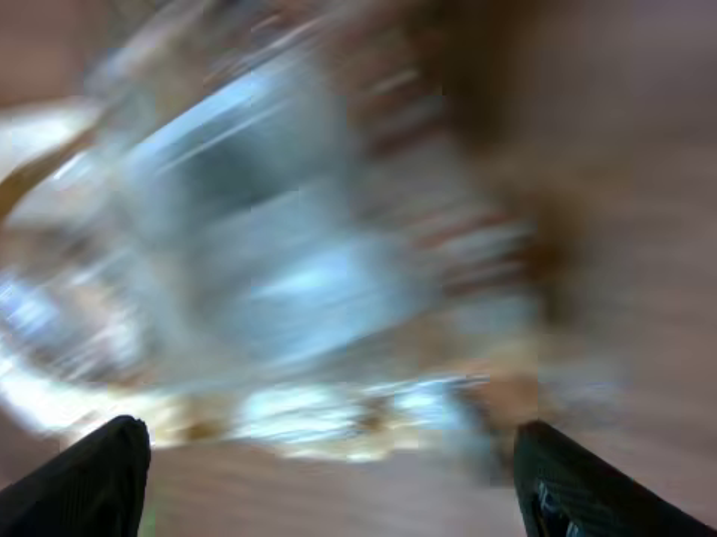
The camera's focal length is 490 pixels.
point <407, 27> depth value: 3.7 inches
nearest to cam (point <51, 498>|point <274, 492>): point <51, 498>
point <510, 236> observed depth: 4.5 inches
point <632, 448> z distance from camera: 5.7 inches
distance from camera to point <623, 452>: 5.8 inches
